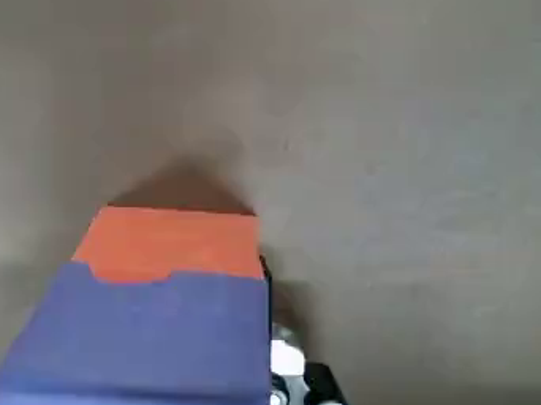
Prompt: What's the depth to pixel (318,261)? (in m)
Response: 0.240

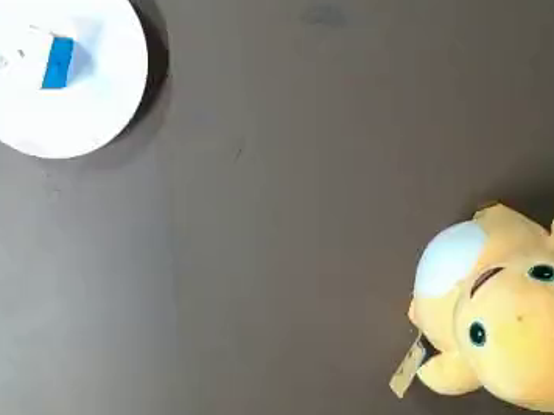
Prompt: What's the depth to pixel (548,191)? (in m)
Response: 0.579

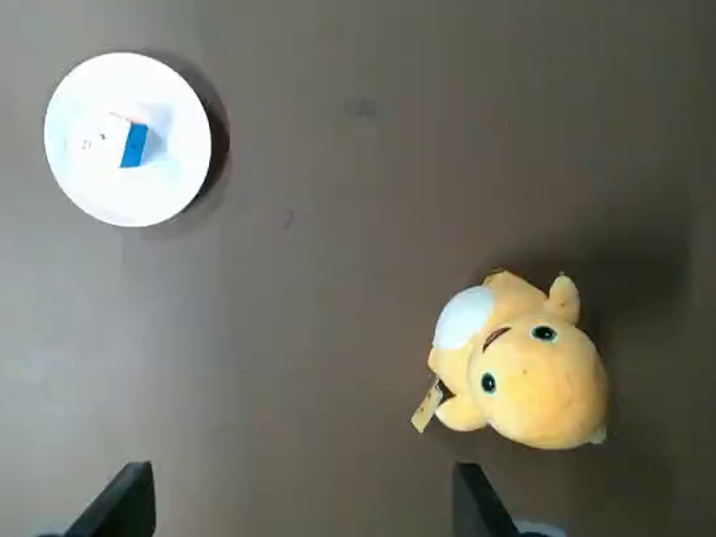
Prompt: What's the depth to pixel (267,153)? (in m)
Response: 0.568

